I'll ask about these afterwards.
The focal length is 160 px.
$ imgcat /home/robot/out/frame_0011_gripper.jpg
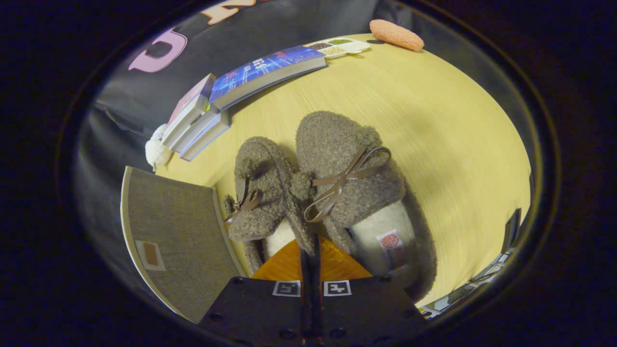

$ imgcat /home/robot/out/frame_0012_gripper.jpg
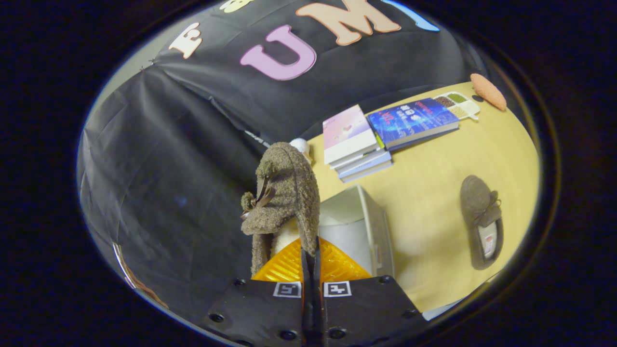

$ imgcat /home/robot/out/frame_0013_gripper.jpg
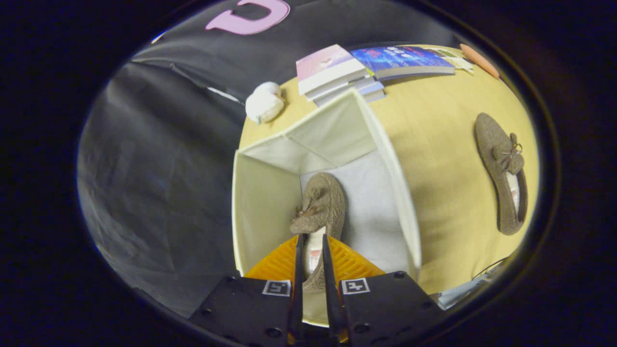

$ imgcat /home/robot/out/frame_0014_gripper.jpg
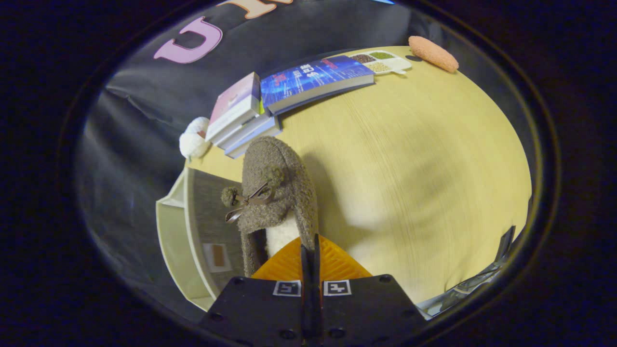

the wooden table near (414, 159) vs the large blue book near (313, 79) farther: the large blue book
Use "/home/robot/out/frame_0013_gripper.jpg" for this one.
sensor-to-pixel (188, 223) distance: 43.8 cm
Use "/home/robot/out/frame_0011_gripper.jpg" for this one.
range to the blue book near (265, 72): 24.2 cm
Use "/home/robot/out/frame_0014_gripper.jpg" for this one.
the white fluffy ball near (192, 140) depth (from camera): 41.1 cm
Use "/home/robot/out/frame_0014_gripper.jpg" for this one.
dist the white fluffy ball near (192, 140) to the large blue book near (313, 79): 43.8 cm
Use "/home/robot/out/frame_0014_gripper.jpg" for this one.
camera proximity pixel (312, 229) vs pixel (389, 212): pixel (312, 229)
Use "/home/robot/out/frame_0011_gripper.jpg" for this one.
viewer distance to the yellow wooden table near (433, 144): 16.4 cm
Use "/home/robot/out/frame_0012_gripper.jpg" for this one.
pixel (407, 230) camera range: 28.8 cm
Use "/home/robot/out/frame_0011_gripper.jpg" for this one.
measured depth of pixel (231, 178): 25.2 cm
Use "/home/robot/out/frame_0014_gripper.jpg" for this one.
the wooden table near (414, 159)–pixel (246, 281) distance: 28.6 cm
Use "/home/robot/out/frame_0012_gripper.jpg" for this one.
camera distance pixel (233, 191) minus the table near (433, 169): 36.1 cm
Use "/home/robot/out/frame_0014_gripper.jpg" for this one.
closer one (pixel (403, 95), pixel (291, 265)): pixel (291, 265)
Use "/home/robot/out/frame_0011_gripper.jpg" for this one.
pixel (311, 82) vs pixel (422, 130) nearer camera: pixel (422, 130)
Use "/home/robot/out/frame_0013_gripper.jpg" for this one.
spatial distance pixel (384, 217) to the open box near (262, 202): 19.5 cm
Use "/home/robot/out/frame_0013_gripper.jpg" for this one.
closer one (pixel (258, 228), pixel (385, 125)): pixel (258, 228)
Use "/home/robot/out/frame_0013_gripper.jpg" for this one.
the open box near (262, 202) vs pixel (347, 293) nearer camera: pixel (347, 293)
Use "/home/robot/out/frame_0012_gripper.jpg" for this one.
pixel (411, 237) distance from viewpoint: 27.3 cm
